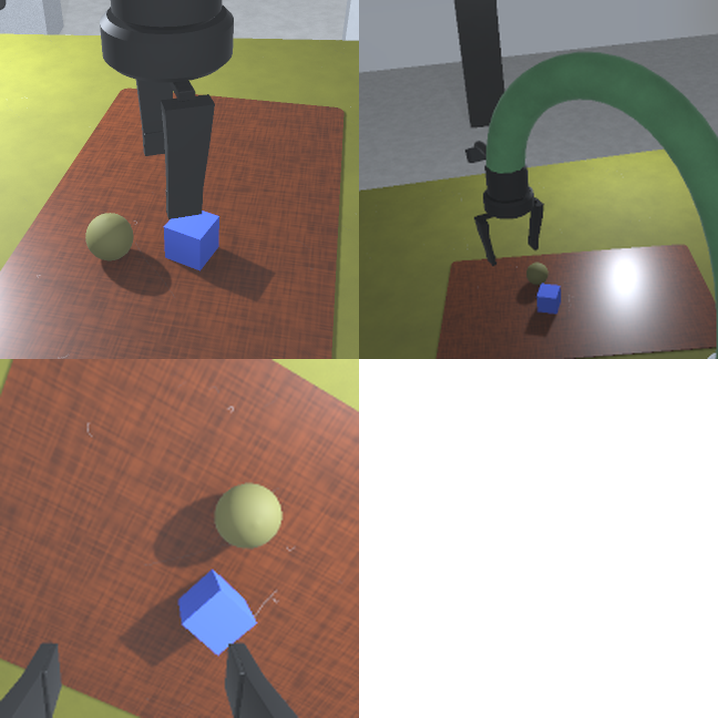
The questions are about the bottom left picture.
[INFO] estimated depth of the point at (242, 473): 24.6 cm
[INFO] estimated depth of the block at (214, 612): 23.7 cm
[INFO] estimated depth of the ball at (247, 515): 21.4 cm
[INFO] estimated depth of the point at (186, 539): 25.6 cm
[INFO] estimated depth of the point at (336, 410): 23.9 cm
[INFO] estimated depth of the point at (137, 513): 24.8 cm
